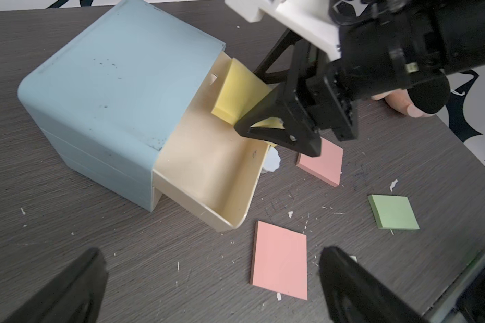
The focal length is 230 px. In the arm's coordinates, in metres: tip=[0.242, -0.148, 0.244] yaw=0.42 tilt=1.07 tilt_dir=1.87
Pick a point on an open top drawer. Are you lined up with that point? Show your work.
Open top drawer: at (211, 175)
Where the gripper would land, going straight down: (169, 283)
Error right in the picture ≈ 0.032 m
Error up in the picture ≈ 0.094 m
Picture right, in the arm's axes = (cos(yaw), sin(yaw)) = (cos(0.42), sin(0.42)) = (0.913, 0.408)
Picture up, in the arm's axes = (-sin(yaw), cos(yaw)) = (-0.408, 0.913)
Move = error right × picture right + error up × picture up = 0.032 × (0.913, 0.408) + 0.094 × (-0.408, 0.913) = (-0.009, 0.099) m
New position = tip + move = (0.242, -0.148) + (-0.009, 0.099) = (0.233, -0.049) m
Length of the move = √((-0.009)² + 0.099²) = 0.099 m
Lined up (within 0.02 m)? 0.099 ≥ 0.02, so no
